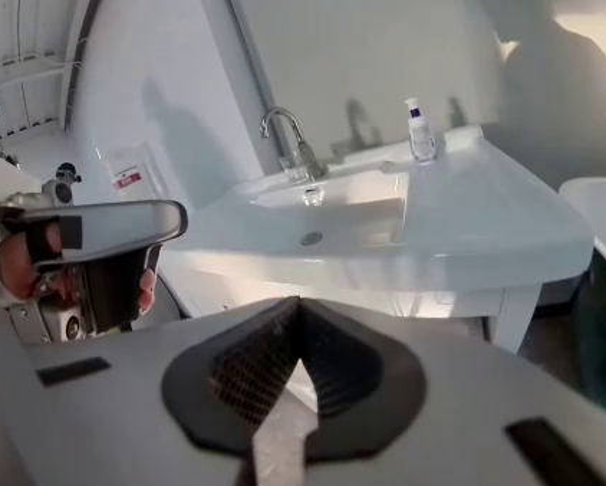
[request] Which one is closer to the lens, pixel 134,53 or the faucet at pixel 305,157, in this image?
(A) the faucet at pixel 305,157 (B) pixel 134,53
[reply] A
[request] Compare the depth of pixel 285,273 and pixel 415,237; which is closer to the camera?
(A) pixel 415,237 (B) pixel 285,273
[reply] A
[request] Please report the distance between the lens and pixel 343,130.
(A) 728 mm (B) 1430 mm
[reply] A
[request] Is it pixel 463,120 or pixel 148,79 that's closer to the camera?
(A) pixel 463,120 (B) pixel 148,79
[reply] A
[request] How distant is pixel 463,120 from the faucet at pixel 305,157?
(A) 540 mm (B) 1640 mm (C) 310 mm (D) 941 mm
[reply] A
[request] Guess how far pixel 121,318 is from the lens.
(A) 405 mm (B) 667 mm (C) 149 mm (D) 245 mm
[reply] C
